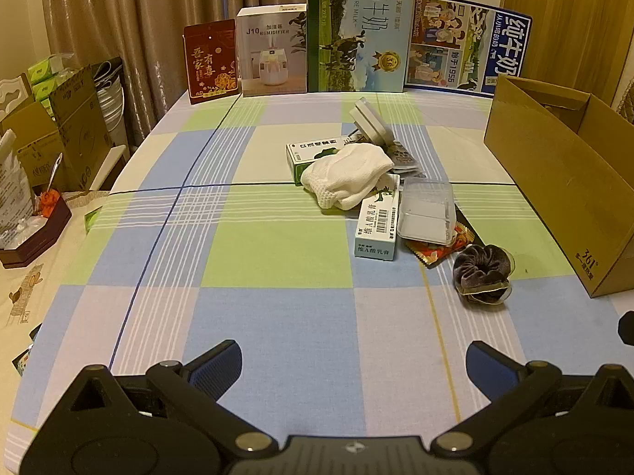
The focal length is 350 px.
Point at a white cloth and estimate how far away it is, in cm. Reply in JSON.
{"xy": [341, 179], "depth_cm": 36.3}
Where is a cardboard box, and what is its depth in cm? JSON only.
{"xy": [628, 218], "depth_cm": 24.8}
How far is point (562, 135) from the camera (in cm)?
32.7
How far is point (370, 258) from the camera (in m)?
0.341
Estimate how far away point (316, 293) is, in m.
0.309
